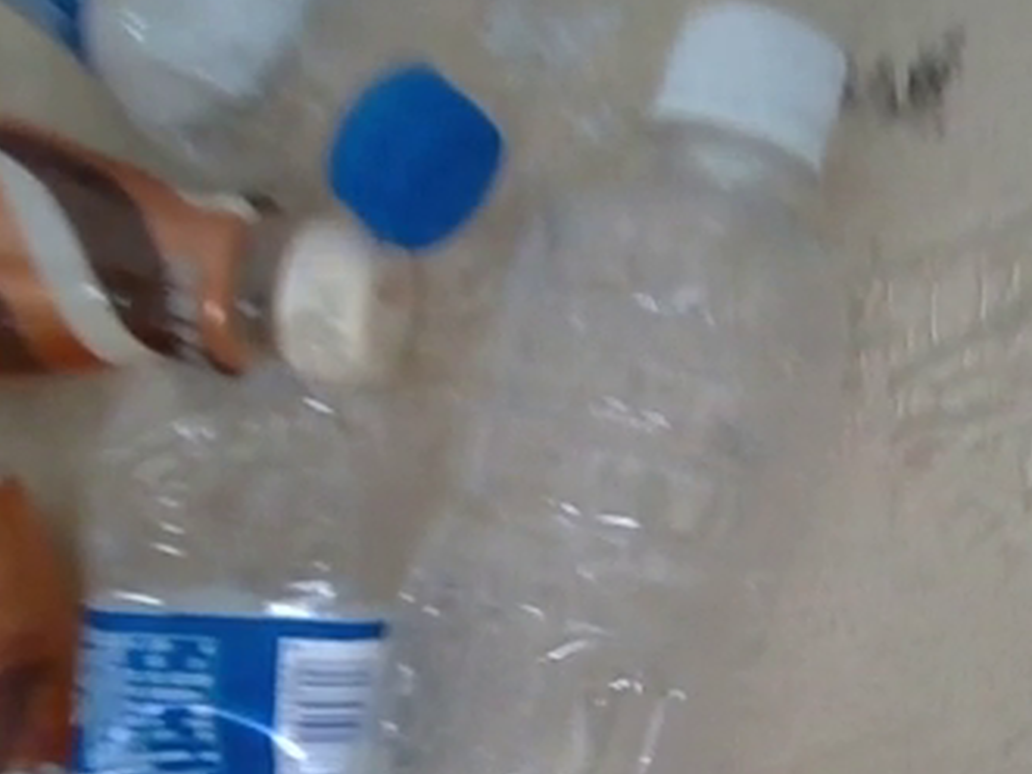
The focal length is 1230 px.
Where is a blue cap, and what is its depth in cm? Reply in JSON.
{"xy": [416, 154], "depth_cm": 22.5}
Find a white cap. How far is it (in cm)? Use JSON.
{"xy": [756, 73], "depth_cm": 19.7}
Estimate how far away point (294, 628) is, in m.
0.228
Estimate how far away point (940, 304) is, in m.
0.230
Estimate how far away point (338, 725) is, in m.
0.230
